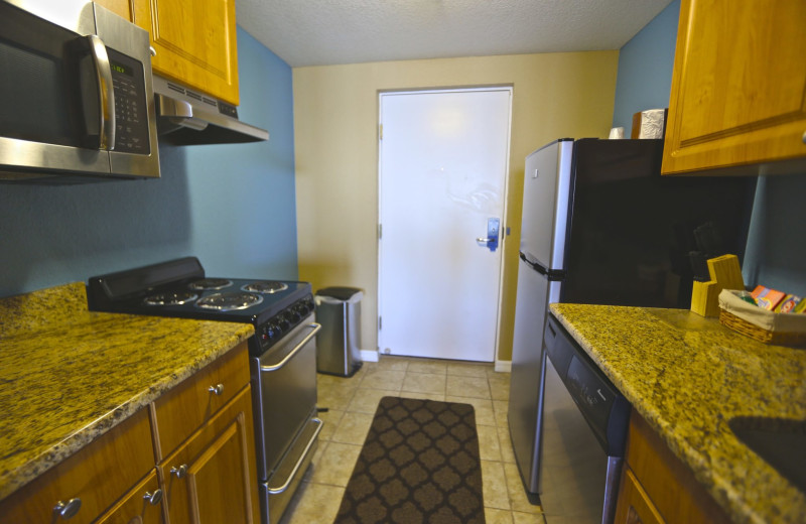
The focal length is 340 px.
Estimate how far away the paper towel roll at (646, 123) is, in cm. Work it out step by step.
Opposite edges: (631, 123), (666, 123)
Real span ≈ 13.8 cm
Apparent span = 666 - 631 = 35 px
Depth = focal length × real span / apparent span = 340 × 13.8 / 35 = 134.1 cm
